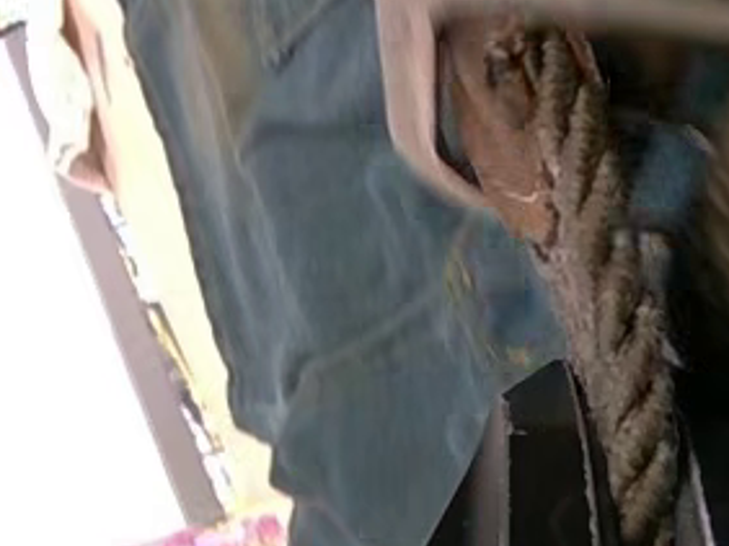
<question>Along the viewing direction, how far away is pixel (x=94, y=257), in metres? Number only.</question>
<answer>0.931</answer>
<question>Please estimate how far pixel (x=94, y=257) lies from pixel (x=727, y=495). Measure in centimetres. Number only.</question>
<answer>90.4</answer>
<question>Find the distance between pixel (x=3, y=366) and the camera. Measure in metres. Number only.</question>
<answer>0.875</answer>
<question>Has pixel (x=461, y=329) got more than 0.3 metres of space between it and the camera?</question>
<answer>no</answer>
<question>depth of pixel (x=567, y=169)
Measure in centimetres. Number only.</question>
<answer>7.7</answer>
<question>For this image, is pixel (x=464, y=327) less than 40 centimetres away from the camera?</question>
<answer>yes</answer>
